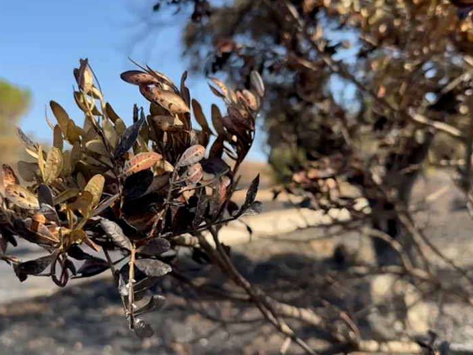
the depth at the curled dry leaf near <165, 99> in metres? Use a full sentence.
In camera coordinates, the curled dry leaf near <165, 99> has a depth of 0.62 m.

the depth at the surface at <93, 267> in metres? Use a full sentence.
In camera coordinates, the surface at <93, 267> has a depth of 0.67 m.

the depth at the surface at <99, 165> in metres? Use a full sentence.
In camera coordinates, the surface at <99, 165> has a depth of 0.63 m.

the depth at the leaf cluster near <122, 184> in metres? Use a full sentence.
In camera coordinates, the leaf cluster near <122, 184> has a depth of 0.60 m.

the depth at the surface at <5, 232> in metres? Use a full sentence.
In camera coordinates, the surface at <5, 232> has a depth of 0.61 m.

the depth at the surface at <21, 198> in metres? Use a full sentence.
In camera coordinates, the surface at <21, 198> has a depth of 0.59 m.

